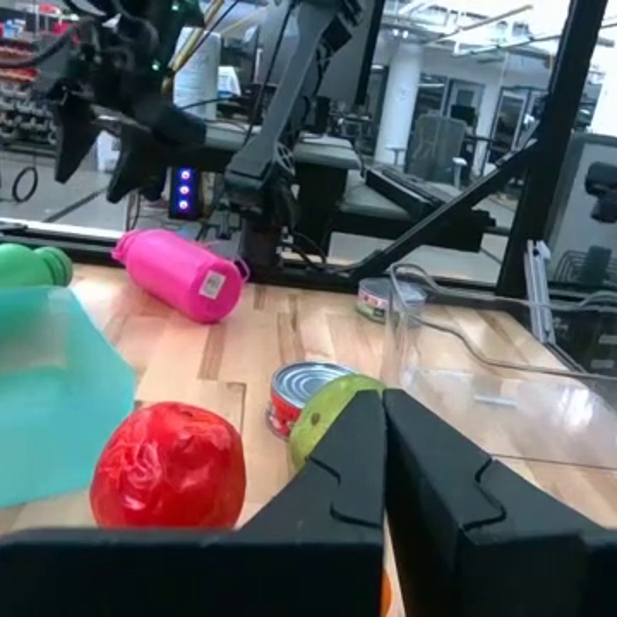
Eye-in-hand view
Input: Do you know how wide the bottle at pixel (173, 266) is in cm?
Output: 6.8
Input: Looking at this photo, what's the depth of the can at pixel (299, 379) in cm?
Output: 44.2
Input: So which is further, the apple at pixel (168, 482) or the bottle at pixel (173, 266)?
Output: bottle
